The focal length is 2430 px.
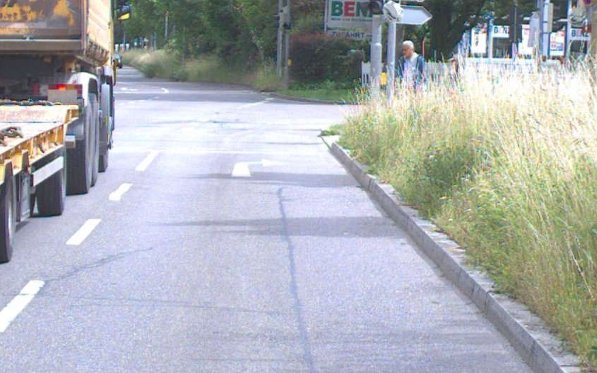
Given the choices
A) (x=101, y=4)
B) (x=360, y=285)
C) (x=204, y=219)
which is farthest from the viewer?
(x=101, y=4)

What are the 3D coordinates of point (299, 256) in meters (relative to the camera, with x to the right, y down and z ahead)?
(0.00, 0.53, 18.43)

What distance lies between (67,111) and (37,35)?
3.50m

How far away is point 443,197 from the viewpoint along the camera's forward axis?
70.3 ft

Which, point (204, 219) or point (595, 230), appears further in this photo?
point (204, 219)

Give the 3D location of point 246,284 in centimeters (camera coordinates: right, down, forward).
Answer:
(-35, 65, 1629)

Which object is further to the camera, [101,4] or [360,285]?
[101,4]

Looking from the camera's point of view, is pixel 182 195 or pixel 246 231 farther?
pixel 182 195

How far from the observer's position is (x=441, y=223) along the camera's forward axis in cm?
1980

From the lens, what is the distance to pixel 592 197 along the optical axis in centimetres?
1371

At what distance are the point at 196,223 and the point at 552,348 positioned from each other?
1013cm

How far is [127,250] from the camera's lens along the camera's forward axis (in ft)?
61.8

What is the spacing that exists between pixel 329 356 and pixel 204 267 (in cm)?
503

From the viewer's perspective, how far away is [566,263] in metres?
12.3

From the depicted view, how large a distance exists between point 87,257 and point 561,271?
6411 mm

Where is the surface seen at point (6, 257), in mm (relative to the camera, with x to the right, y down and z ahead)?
(-1892, 460, 15794)

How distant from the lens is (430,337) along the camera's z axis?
13.3m

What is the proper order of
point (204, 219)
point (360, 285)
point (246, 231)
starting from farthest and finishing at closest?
1. point (204, 219)
2. point (246, 231)
3. point (360, 285)

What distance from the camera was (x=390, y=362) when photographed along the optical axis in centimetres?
1234

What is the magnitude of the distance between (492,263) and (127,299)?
7.93 feet

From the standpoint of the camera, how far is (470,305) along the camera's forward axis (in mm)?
14790

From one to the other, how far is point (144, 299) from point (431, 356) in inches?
127

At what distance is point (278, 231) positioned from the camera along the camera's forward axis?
20727 mm
